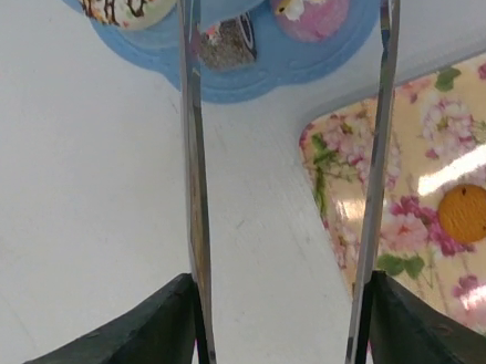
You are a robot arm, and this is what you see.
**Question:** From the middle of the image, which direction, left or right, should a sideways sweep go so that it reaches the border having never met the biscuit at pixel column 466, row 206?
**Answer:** left

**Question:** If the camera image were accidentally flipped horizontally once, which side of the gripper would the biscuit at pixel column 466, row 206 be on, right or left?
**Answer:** left

